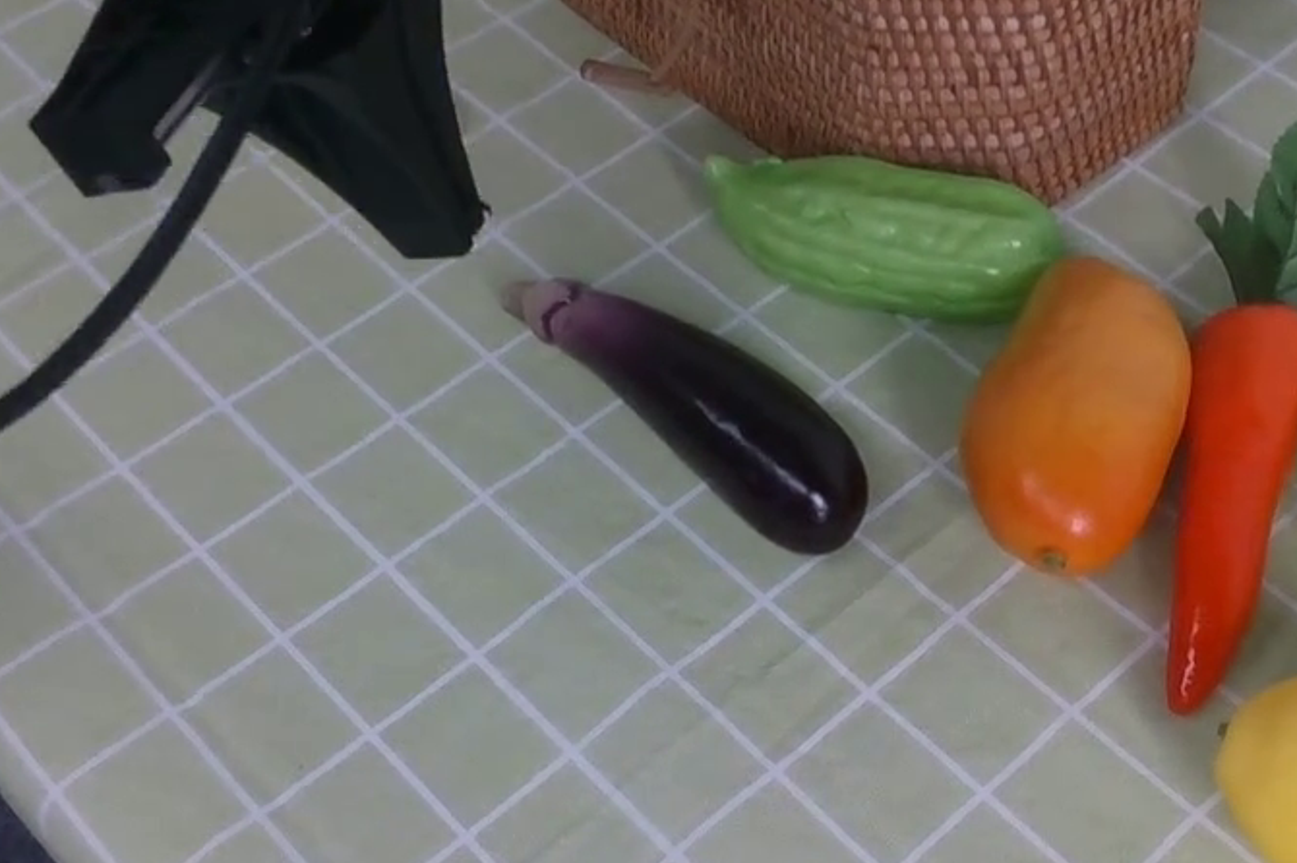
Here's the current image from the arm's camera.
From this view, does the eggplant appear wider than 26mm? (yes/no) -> Yes.
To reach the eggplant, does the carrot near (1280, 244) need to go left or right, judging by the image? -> Left.
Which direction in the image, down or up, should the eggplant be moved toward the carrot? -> Up.
